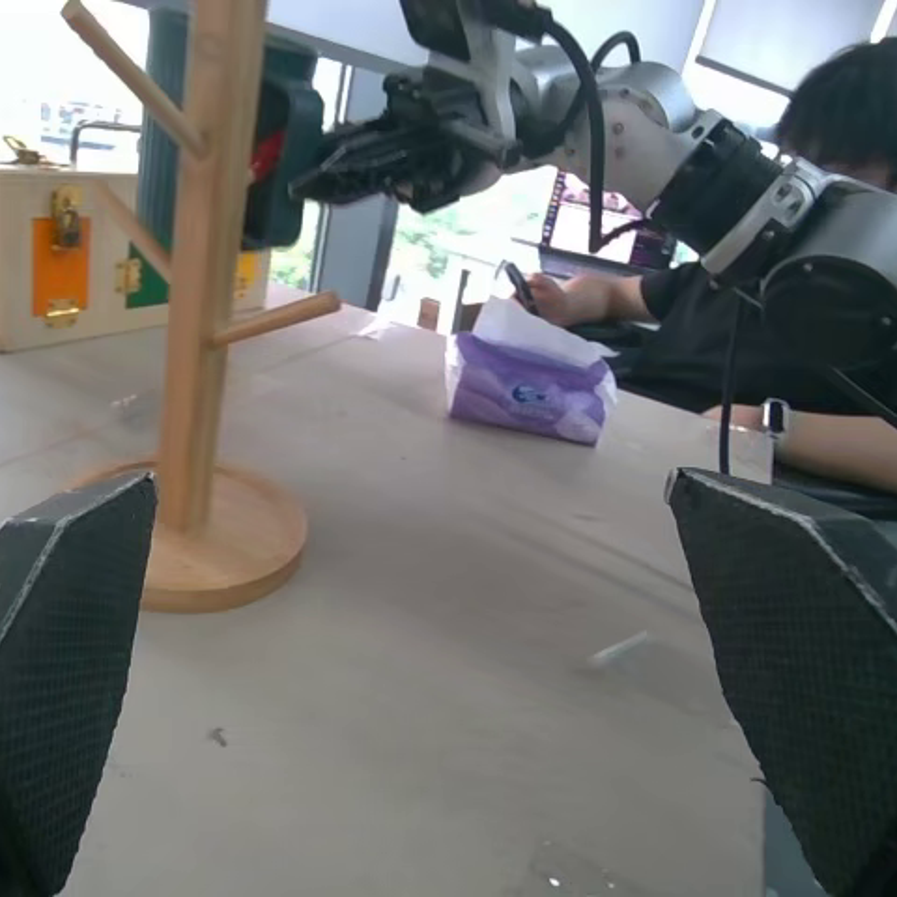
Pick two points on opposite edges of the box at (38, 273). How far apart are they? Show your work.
Physical span ≈ 12.6 cm
Endpoints: (38, 165), (38, 346)
Span in pixels = 346 − 165 = 181 px
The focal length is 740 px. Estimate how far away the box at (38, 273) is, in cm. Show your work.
Depth = focal length × physical span ÷ span in pixels = 740 × 12.6 ÷ 181 = 51.5 cm
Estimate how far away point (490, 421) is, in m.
0.565
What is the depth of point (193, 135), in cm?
26.4
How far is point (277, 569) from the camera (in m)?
0.333
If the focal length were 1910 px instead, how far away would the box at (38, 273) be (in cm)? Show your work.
Depth = focal length × physical span ÷ span in pixels = 1910 × 12.6 ÷ 181 = 133.0 cm
